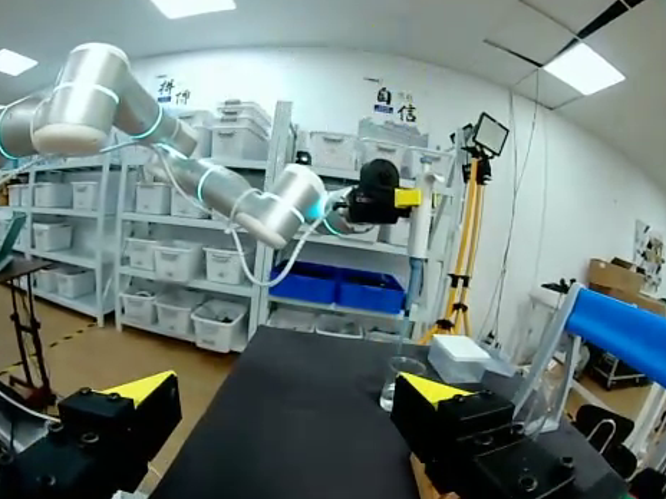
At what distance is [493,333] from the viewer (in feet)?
8.012

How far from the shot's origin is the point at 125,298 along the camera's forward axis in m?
1.867

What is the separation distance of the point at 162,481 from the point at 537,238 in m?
3.111

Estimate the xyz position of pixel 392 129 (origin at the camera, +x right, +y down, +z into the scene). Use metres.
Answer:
(0.510, -0.982, 2.330)

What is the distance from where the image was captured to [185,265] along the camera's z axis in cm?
180.6

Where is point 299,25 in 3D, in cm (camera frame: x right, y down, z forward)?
(-19.4, -184.4, 196.9)

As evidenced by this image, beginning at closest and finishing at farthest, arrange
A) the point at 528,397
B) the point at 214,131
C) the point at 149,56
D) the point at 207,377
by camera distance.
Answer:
the point at 528,397
the point at 207,377
the point at 214,131
the point at 149,56

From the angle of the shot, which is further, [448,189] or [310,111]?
[310,111]

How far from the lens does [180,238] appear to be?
2.343m

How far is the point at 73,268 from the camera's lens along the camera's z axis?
213.1 centimetres

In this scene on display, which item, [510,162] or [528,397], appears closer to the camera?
[528,397]

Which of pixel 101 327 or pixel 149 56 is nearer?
pixel 101 327

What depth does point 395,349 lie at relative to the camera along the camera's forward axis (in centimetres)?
74.2

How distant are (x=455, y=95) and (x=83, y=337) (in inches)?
145.46

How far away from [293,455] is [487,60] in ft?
9.438

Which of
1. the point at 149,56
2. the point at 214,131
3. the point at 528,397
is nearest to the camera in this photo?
the point at 528,397

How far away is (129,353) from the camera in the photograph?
5.440ft

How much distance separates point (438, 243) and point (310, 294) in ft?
3.561

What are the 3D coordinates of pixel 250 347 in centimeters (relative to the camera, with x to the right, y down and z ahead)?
(-18.0, 21.8, 62.8)

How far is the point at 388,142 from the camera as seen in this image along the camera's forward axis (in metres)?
1.841

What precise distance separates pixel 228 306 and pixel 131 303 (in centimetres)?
77.0

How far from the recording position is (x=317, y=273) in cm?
221.1

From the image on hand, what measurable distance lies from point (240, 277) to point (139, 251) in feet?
2.631
